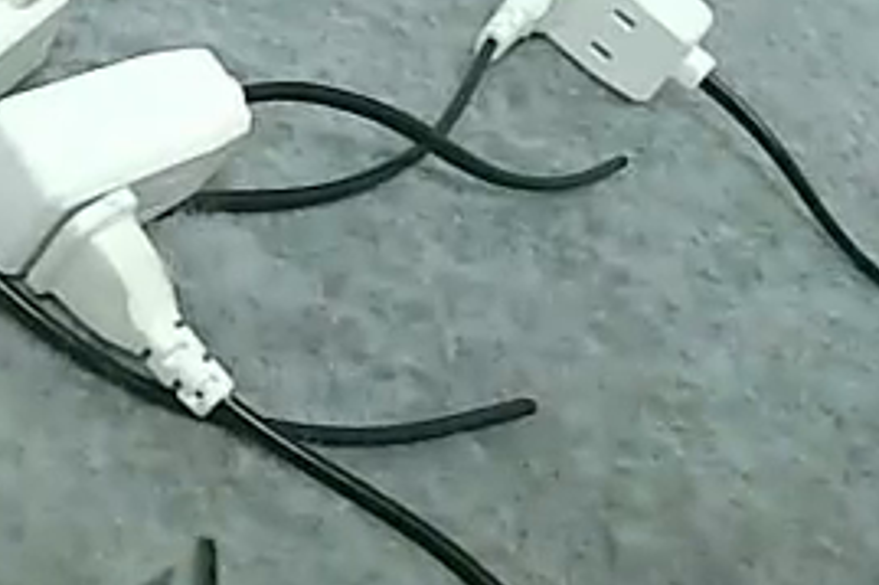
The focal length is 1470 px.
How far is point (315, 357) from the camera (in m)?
0.282
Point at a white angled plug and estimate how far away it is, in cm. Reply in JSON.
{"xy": [89, 158], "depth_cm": 24.1}
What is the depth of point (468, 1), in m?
0.391
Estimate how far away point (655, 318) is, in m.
0.342
